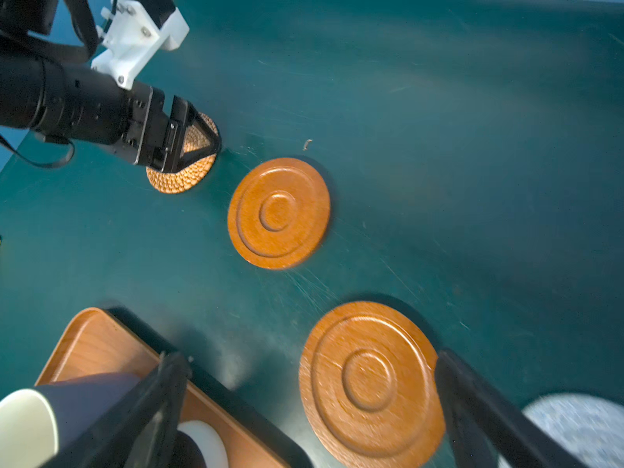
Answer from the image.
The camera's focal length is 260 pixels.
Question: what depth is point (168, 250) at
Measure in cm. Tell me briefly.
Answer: 29.6 cm or so.

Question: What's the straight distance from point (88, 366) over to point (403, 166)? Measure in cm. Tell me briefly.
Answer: 38.1 cm

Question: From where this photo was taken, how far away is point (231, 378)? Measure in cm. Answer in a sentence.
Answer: I'd estimate 24.5 cm.

